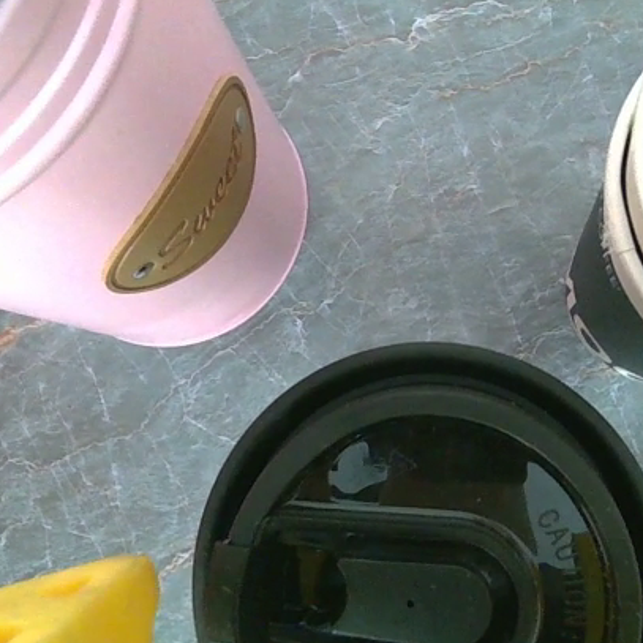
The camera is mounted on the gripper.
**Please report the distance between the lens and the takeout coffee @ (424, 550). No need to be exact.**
10 cm

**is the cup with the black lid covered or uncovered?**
covered, lid on

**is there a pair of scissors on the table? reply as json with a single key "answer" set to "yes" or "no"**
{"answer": "no"}

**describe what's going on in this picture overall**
a few cup-like containers sit on a grey surface with a marbled, veined pattern. there's a pink one with a brown label reading "sweet", a round black lid with caution lettering at the bottom, and a dark container with a pale rim cut off at the right. something yellow pokes in at the bottom left corner.

